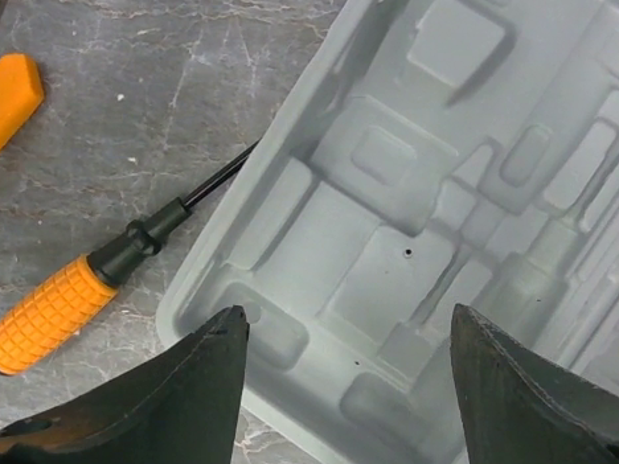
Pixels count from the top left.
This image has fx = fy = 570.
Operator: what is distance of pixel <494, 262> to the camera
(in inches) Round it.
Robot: Roughly 8 in from the viewpoint.
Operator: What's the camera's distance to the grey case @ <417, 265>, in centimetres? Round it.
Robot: 20 cm.
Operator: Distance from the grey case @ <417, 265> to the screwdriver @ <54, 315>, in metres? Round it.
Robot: I'd say 0.13 m.
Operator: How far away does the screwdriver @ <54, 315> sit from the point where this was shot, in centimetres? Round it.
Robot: Its depth is about 22 cm.
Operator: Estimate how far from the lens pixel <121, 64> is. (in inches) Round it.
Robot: Looks like 9 in.
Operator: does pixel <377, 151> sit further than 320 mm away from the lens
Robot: No.
